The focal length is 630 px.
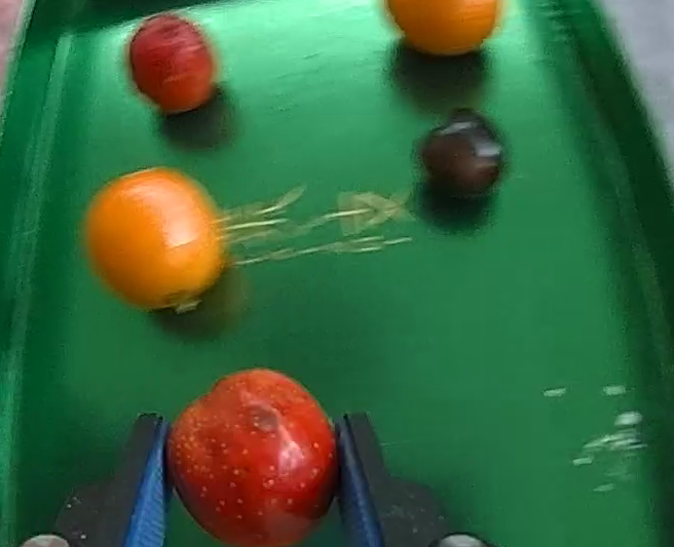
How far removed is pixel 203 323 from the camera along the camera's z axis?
0.195 metres

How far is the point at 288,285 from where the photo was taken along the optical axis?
0.648ft

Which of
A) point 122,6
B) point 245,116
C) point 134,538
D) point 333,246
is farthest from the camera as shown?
point 122,6

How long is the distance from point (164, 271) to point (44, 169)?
9.2cm

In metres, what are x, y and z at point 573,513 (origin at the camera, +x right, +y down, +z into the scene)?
(0.069, 0.067, 0.162)

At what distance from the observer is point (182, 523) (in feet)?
0.566

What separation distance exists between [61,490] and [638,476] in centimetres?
17.6

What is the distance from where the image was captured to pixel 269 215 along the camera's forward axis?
0.208 meters

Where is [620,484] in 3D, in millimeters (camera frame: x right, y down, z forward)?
(83, 60, 163)

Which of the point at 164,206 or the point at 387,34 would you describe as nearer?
the point at 164,206

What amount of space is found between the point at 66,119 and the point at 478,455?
0.199 metres

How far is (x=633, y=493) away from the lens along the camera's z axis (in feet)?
0.528

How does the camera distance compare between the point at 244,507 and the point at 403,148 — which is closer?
the point at 244,507

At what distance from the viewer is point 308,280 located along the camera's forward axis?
0.197 meters

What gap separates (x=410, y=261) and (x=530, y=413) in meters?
0.059

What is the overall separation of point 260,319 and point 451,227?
2.62 inches

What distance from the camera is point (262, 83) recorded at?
0.229 m

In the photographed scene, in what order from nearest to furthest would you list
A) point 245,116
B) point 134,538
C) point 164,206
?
point 134,538 → point 164,206 → point 245,116

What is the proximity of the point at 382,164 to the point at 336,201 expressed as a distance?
0.067 ft

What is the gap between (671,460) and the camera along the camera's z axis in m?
0.163

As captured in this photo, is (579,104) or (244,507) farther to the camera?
(579,104)

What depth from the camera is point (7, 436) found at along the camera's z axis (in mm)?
183

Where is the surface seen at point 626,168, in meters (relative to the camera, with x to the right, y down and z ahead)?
(0.097, -0.034, 0.193)
